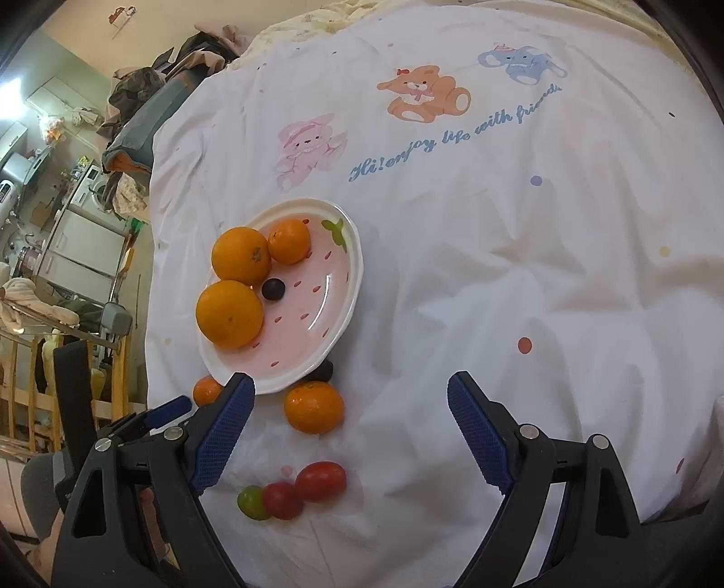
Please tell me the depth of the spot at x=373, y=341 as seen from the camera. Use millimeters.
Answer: 206 millimeters or so.
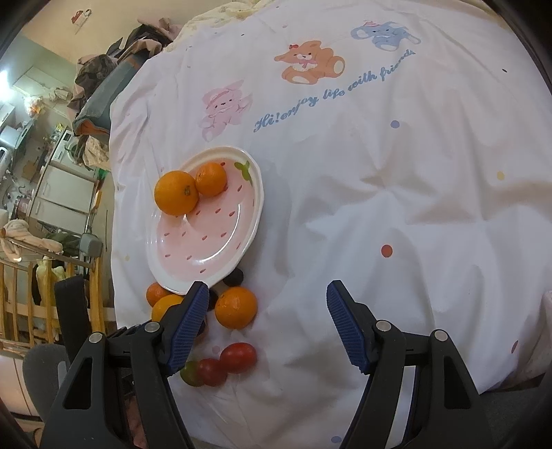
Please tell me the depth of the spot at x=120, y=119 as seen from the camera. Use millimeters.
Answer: 426 millimeters or so.
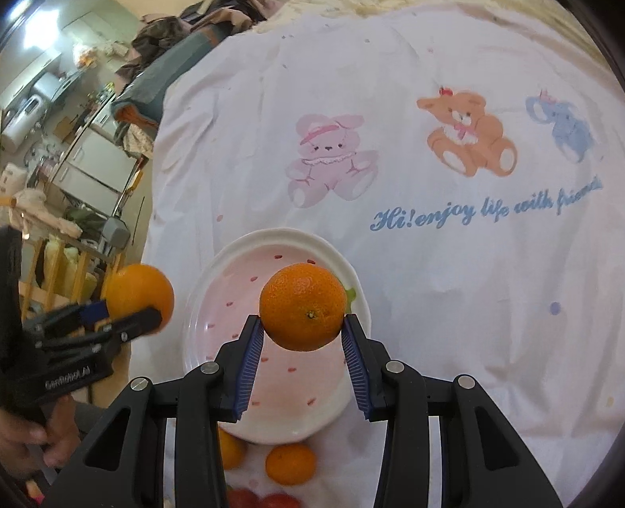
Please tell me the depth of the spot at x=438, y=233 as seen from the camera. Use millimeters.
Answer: 184 millimeters or so.
